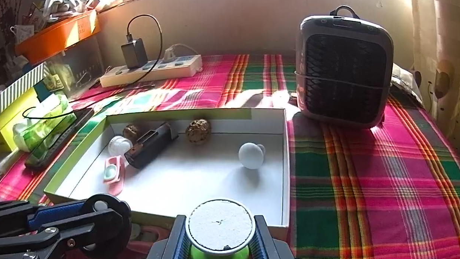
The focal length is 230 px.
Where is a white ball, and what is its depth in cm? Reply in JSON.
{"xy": [251, 153], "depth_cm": 21.3}
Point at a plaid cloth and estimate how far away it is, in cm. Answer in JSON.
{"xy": [385, 202], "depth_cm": 17.1}
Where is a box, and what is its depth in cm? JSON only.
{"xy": [189, 174], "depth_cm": 23.4}
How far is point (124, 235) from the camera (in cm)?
13.9
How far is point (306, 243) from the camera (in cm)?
16.2
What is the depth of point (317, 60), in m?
0.216
